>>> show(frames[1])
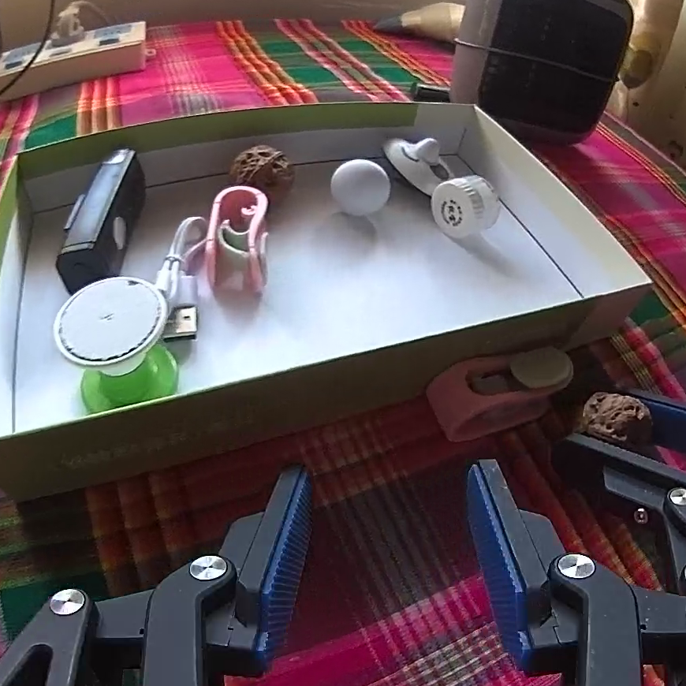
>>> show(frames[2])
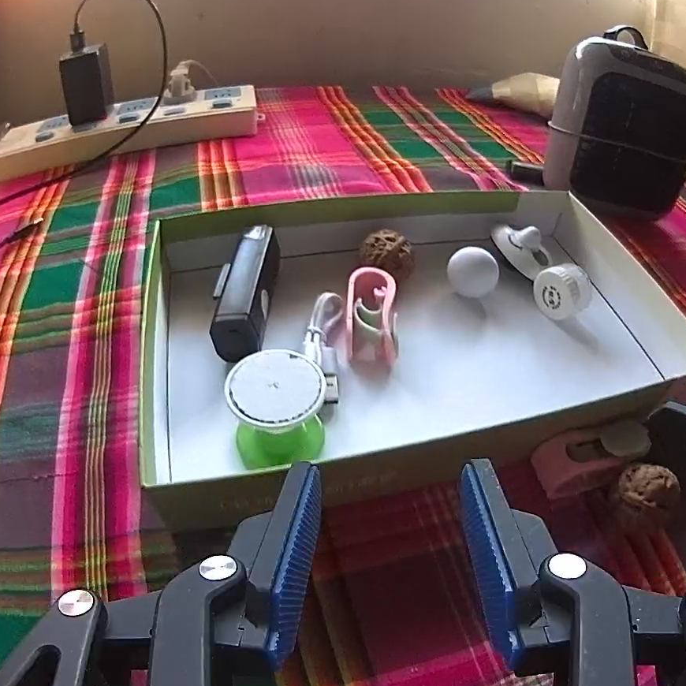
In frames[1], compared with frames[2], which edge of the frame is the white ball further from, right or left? right
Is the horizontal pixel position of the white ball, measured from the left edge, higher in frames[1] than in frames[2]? no
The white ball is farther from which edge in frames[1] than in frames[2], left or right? right
